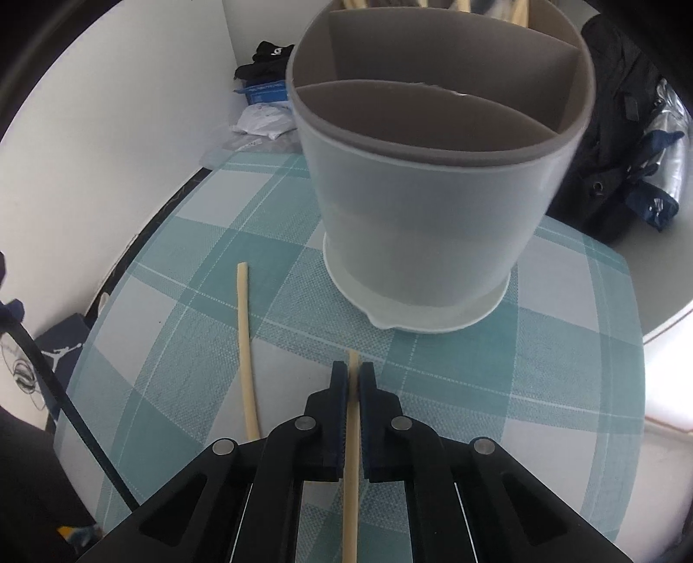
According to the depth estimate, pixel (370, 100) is 0.06 metres from the camera.
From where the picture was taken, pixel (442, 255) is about 0.09 metres away.
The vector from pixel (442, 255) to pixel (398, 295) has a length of 0.04 metres.
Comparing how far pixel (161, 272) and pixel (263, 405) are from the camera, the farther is pixel (161, 272).
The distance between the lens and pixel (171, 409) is 0.12 metres.
